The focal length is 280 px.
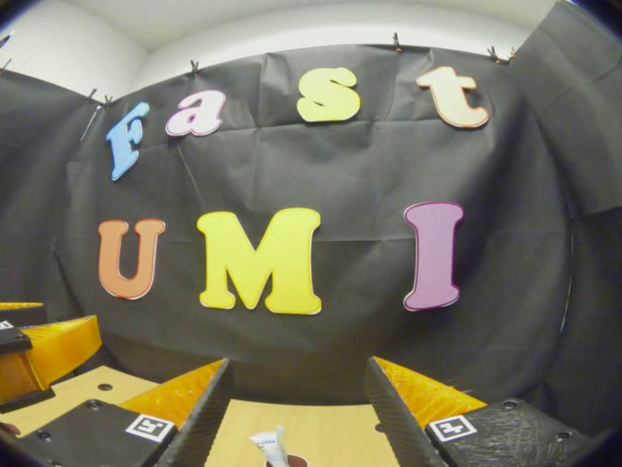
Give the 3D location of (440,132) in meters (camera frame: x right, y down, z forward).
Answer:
(0.374, -0.342, 0.695)

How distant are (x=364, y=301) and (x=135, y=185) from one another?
0.850 m

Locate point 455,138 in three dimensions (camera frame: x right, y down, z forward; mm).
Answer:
(419, -325, 686)

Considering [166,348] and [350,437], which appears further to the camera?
[166,348]

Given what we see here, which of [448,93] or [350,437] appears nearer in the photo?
[350,437]

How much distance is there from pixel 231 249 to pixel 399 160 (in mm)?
533

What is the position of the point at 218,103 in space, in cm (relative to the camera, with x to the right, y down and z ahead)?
(-30.8, -52.1, 82.8)

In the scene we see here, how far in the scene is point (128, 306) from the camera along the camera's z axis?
744mm

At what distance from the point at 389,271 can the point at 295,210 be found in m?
0.296

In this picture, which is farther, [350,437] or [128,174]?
[128,174]

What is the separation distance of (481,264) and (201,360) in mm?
861

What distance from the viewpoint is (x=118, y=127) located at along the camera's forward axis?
2.830ft

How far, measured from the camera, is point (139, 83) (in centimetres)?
94.5

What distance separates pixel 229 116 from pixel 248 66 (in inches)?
10.28

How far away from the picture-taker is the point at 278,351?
0.683m

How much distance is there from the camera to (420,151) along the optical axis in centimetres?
69.8

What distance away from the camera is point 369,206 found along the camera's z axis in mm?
695

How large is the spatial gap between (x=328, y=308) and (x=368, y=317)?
106 mm

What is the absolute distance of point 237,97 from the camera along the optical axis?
82.4 cm

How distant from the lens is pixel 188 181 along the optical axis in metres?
0.794

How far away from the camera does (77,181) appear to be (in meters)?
0.843
